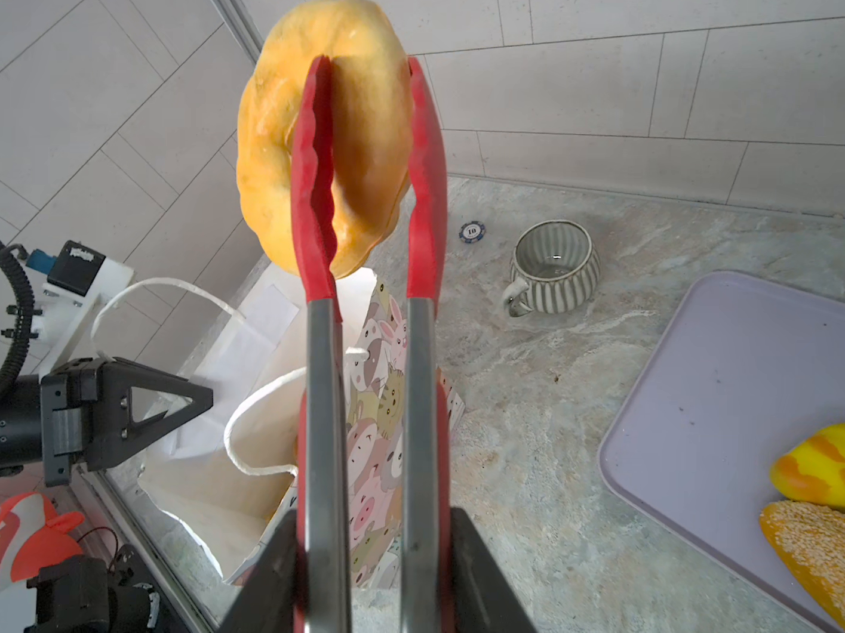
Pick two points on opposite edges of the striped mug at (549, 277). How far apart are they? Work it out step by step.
Physical size ≈ 10.8 cm
Endpoints: (545, 221), (552, 313)
Size in pixels = √((552 − 545)² + (313 − 221)²) = 92 px
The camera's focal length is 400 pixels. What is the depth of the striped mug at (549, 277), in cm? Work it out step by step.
Depth = focal length × physical size / size in pixels = 400 × 10.8 / 92 = 47.0 cm
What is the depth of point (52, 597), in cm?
42.3
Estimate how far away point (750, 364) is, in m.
0.401
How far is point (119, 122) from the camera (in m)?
0.637
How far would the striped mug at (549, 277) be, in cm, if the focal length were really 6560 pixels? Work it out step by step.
Depth = focal length × physical size / size in pixels = 6560 × 10.8 / 92 = 770.1 cm
